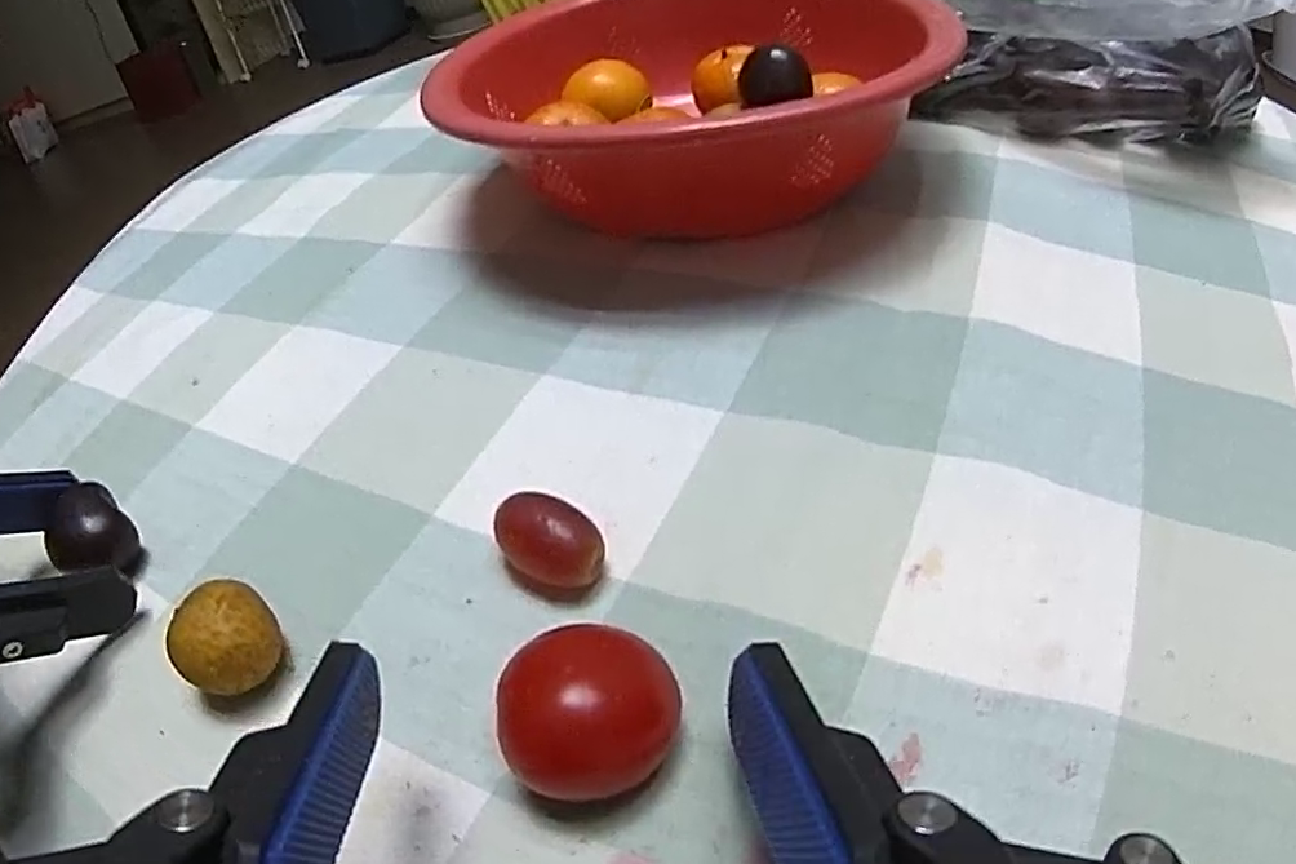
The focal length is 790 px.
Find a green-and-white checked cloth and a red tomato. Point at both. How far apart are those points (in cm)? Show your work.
Green-and-white checked cloth: pixel (1159, 491), depth ≈ 14.4 cm
Red tomato: pixel (585, 701), depth ≈ 12.4 cm
Gap across the image ≈ 14.0 cm
Depth gap = 14.4 − 12.4 = 2.0 cm
Straight-line distance = √(gap across the image² + depth gap²) = √(14.0² + 2.0²) = 14.1 cm
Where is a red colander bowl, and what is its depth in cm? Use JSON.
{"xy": [700, 177], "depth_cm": 21.0}
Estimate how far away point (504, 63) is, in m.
0.299
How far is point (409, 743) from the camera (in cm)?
15.2
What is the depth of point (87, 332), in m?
0.332
